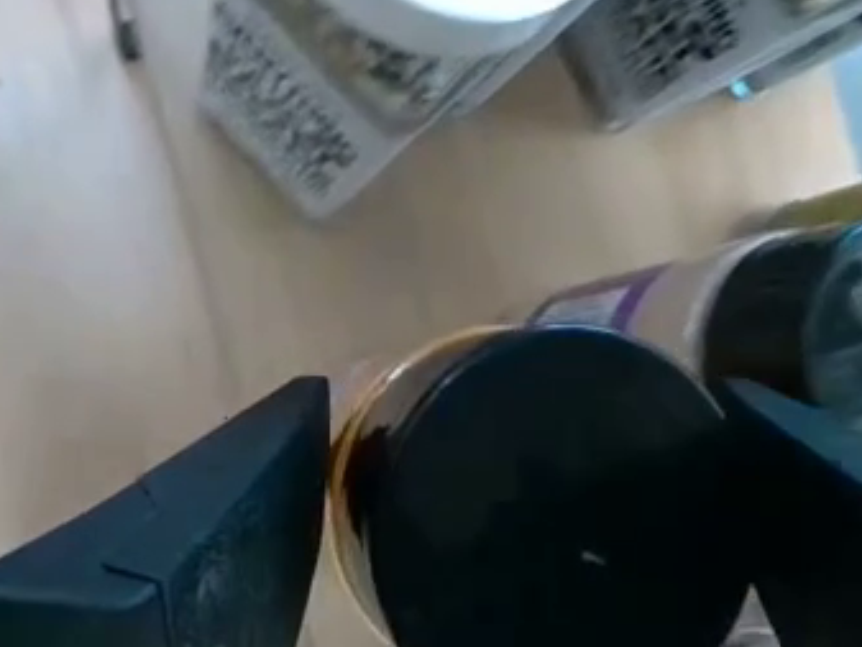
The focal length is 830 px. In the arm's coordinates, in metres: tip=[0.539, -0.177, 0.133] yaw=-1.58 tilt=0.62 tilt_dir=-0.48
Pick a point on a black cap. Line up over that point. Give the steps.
Black cap: pixel (548, 510)
Spot straight below the gripper: (527, 409)
Gap right in the picture ≈ -0.008 m (measured parallel to the ground, though from here the point appears right of the landing spot)
Gap up in the picture ≈ -0.011 m
Picture right, in the arm's axes = (cos(yaw), sin(yaw)) = (cos(-1.58), sin(-1.58)) = (-0.009, -1.000)
Picture up, in the arm's axes = (-sin(yaw), cos(yaw)) = (1.000, -0.009)
Move = gap right · picture right + gap up · picture up = -0.008 · (-0.009, -1.000) + (-0.011) · (1.000, -0.009) = (-0.011, 0.008) m
Target = tip + move = (0.539, -0.177) + (-0.011, 0.008) = (0.528, -0.169) m
Distance to move = √((-0.011)² + 0.008²) = 0.014 m
Lined up before the move (within 0.02 m)? 0.014 < 0.02, so yes
